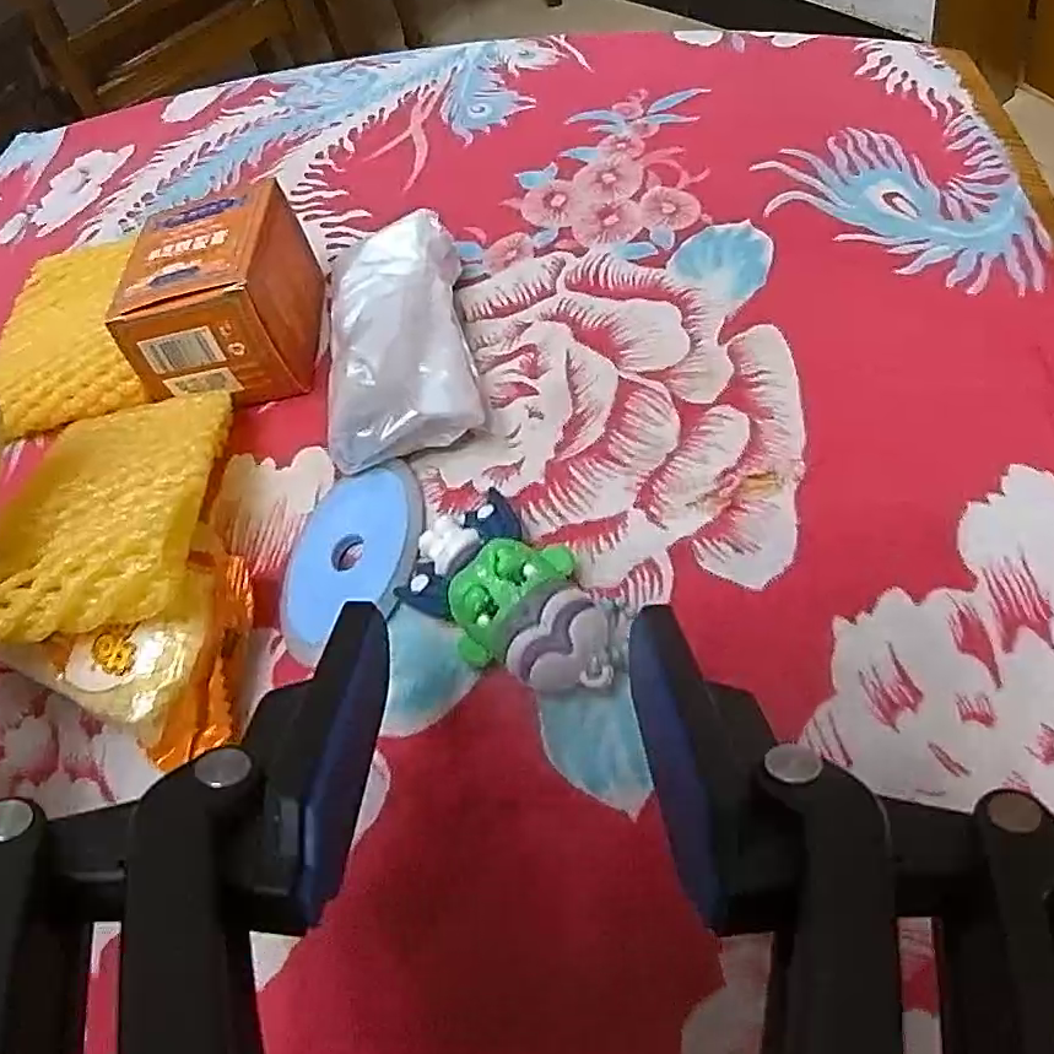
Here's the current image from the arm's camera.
Q1. Using the blue disc as the origin, is the orange box seen at [215, 302] up or down along the image's vertical axis? Return JSON.
A1. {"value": "up"}

Q2. If the robot picked up the white plastic bag seen at [399, 363], would it need to carry it left or right to reach the orange box seen at [215, 302]? Return JSON.
A2. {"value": "left"}

Q3. Compared with the blue disc, is the white plastic bag seen at [399, 363] down or up in the picture? Return JSON.
A3. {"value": "up"}

Q4. Would a 50 mm gap between the fingers be too small for the white plastic bag seen at [399, 363]? Return JSON.
A4. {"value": false}

